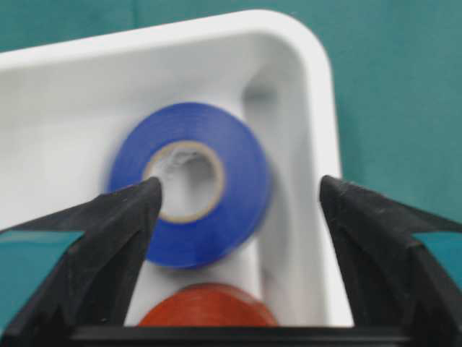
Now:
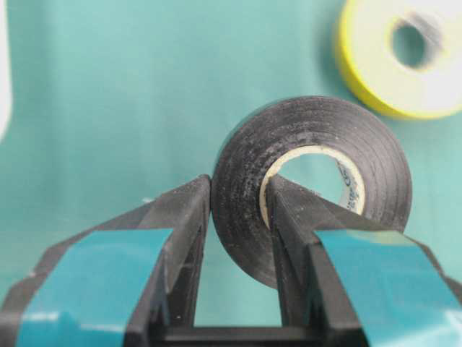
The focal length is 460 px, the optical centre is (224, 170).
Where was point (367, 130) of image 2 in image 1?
out of view
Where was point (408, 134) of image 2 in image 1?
out of view
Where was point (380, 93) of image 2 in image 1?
out of view
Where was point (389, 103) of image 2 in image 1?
out of view
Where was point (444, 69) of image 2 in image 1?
out of view
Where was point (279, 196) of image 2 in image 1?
on the gripper
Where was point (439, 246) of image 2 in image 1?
out of view
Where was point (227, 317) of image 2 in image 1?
out of view
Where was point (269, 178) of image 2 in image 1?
moved
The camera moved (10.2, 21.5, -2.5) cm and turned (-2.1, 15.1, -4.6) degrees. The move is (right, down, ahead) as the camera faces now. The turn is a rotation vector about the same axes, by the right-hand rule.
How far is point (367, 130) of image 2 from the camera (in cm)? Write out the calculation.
Same point in image 1: out of view, so can't triangulate
Depth by eye: about 14.6 cm
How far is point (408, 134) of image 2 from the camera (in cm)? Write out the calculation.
Same point in image 1: out of view, so can't triangulate
Depth by eye: about 25.3 cm
